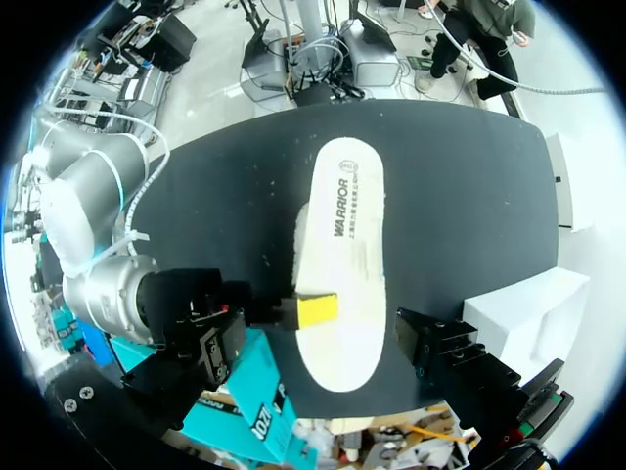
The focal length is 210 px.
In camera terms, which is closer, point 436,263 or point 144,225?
point 436,263

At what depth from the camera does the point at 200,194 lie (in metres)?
0.350

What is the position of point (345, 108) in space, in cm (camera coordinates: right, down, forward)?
(4.7, -22.9, 30.5)

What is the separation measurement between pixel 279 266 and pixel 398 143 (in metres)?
0.291

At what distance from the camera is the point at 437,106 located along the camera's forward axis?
0.929 feet

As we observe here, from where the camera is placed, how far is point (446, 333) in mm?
64

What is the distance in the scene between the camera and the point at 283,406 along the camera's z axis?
335 mm

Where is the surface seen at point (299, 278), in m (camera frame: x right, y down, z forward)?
(-0.016, 0.032, 0.174)

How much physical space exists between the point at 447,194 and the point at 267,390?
0.475 meters

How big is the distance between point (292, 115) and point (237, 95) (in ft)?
3.735

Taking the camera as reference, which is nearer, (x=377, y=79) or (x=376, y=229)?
(x=376, y=229)

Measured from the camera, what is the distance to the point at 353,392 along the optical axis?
35.7 centimetres

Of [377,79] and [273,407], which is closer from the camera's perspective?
[273,407]

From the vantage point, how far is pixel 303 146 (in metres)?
0.319

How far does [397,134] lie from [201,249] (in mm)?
418

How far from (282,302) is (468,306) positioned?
35.0 cm

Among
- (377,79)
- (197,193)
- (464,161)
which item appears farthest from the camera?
(377,79)

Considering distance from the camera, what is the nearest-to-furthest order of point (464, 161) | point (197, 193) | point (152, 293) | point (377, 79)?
1. point (152, 293)
2. point (464, 161)
3. point (197, 193)
4. point (377, 79)

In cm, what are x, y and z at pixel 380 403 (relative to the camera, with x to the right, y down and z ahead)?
(14.3, 37.9, 35.4)

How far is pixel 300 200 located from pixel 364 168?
0.164 meters

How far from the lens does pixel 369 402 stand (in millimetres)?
356

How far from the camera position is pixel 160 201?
1.199 ft

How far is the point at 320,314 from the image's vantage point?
6.46 inches
